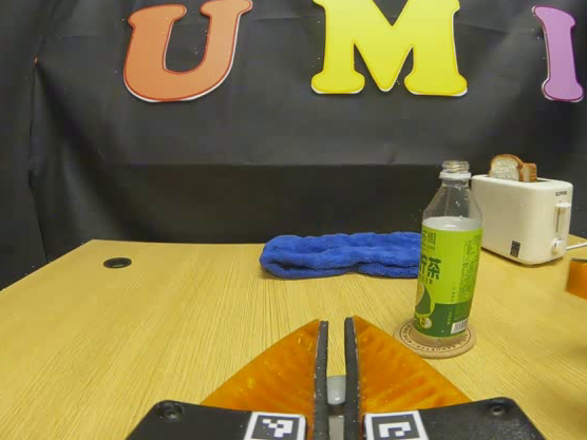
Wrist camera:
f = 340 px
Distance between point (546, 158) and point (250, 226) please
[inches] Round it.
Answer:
27in.
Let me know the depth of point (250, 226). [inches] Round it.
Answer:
27in.
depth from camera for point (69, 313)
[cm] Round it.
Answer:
35cm.
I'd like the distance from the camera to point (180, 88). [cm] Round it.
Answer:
63cm.
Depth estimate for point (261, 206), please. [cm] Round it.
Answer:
67cm.
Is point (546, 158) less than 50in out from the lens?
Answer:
Yep.
